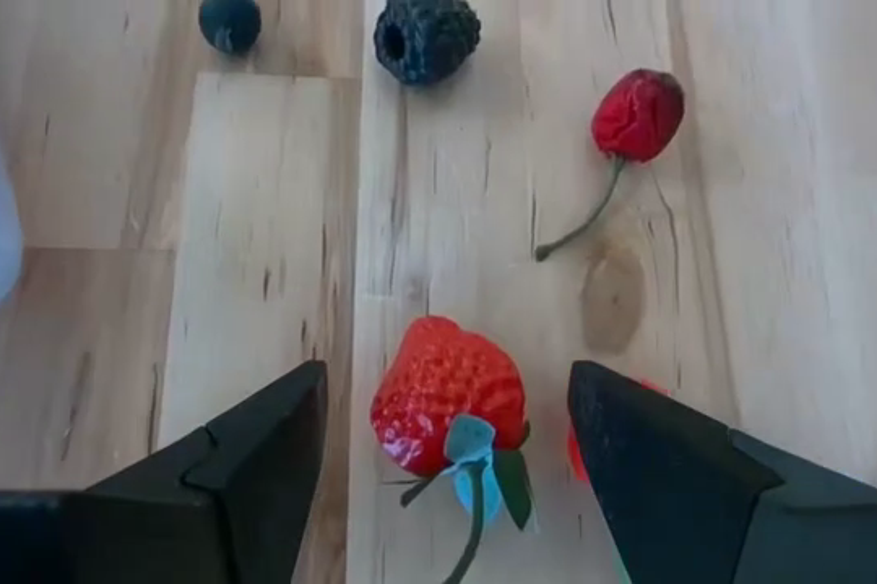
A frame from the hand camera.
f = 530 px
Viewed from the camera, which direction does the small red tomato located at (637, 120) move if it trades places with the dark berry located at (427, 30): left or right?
left
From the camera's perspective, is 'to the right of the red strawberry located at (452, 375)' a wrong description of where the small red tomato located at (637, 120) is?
no
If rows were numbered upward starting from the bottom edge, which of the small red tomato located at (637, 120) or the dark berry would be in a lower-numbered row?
the small red tomato
